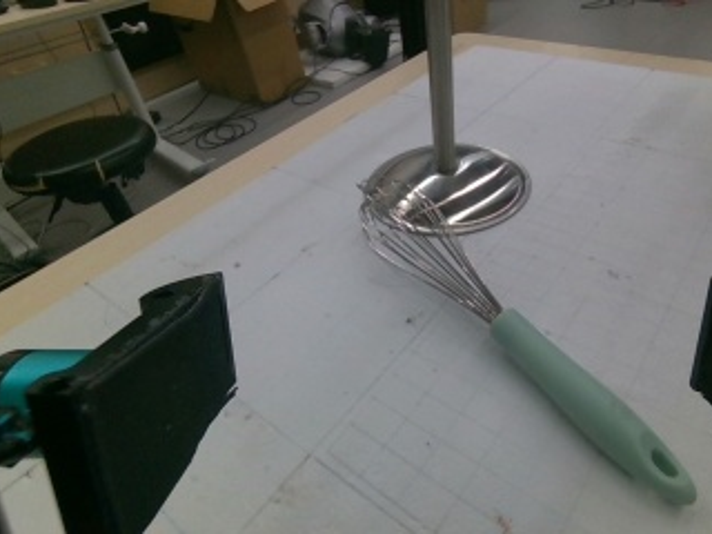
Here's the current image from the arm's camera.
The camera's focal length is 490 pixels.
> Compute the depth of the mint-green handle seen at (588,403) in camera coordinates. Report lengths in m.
roughly 0.242 metres
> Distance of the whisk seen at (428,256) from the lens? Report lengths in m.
roughly 0.369 metres
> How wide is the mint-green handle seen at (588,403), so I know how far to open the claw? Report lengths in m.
roughly 0.024 metres
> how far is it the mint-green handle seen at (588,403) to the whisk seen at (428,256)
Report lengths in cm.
roughly 16.7 centimetres
